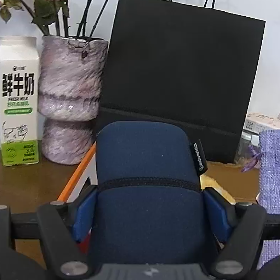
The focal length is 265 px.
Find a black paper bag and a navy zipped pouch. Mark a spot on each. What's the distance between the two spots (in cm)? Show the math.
Black paper bag: at (182, 78), depth ~ 43.2 cm
Navy zipped pouch: at (147, 166), depth ~ 15.2 cm
Difference across the image ~ 11.5 cm
Depth difference = 43.2 - 15.2 = 28.0 cm
Total distance = sqrt(difference across the image**2 + depth difference**2) = sqrt(11.5**2 + 28.0**2) = 30.3 cm
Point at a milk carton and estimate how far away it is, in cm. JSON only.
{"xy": [18, 103], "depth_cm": 41.3}
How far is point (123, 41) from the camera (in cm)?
42.2
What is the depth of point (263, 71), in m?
0.524
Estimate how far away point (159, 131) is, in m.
0.179
